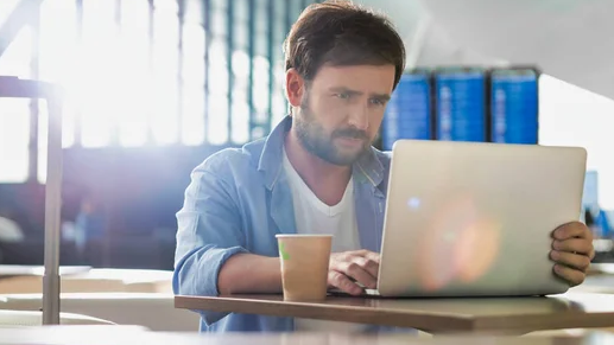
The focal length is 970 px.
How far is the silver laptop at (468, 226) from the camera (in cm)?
144.6
